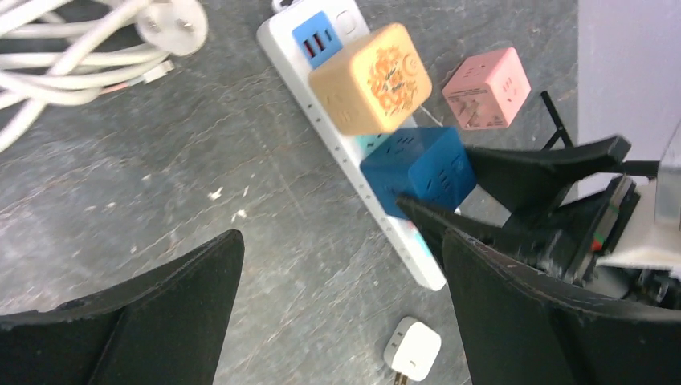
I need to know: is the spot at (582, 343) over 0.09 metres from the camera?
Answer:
nope
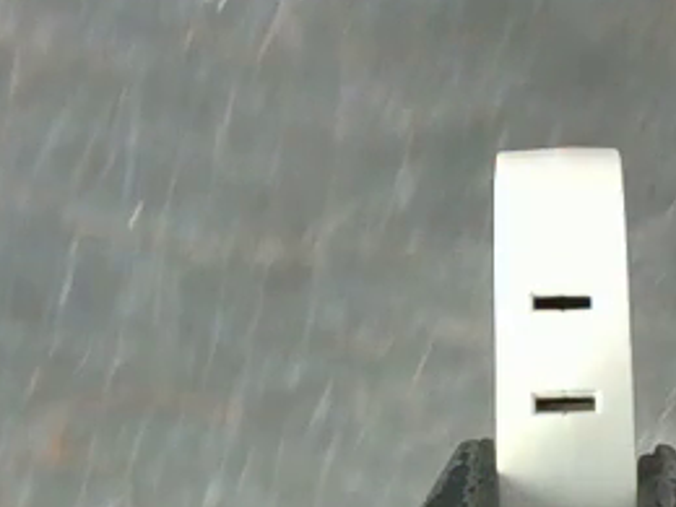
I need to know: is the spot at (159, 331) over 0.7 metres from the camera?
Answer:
nope
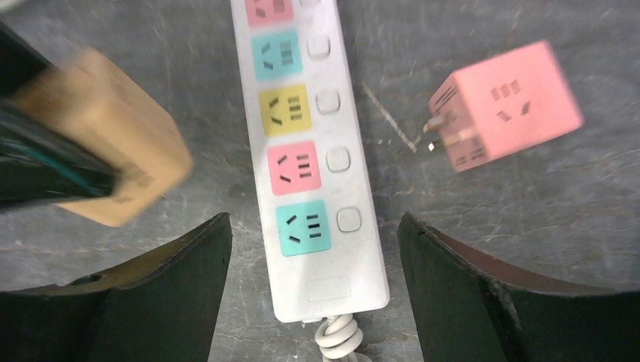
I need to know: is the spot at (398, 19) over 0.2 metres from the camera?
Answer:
yep
